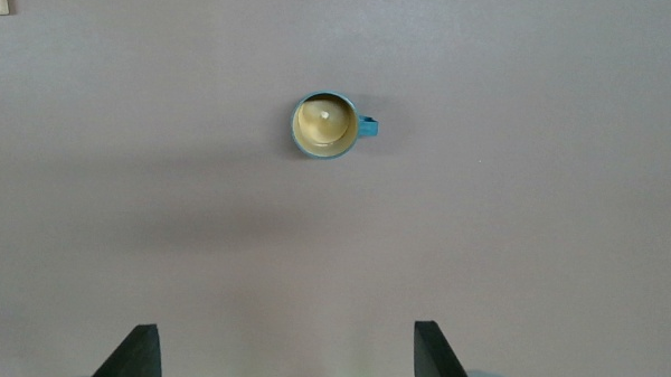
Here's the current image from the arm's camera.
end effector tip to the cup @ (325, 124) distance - 17.6 in
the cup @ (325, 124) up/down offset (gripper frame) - up: 3.0 in
